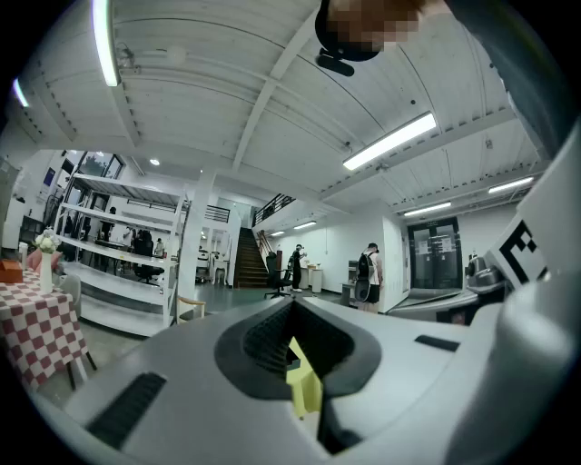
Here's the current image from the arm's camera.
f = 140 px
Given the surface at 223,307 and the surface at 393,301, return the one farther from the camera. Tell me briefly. Looks like the surface at 393,301.
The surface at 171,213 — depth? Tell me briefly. The surface at 171,213 sits about 468 centimeters away.
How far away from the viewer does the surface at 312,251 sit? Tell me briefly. Approximately 482 centimeters.
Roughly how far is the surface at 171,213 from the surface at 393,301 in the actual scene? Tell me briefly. Looks like 832 centimeters.
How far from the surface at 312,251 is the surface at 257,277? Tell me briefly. It's about 211 centimeters.
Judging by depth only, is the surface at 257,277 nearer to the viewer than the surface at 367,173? No
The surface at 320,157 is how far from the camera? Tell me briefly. Maybe 201 centimeters.
